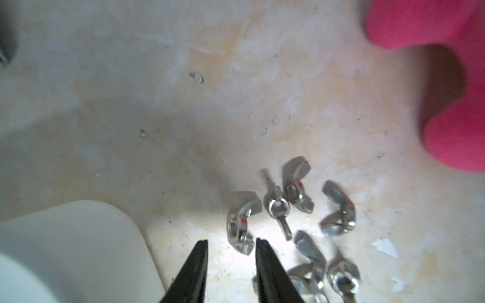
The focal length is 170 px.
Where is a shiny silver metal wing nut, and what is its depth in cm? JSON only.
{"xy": [240, 238], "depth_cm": 12.2}
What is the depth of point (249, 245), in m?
0.123
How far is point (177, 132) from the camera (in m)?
0.120
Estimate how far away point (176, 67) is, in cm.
11.6
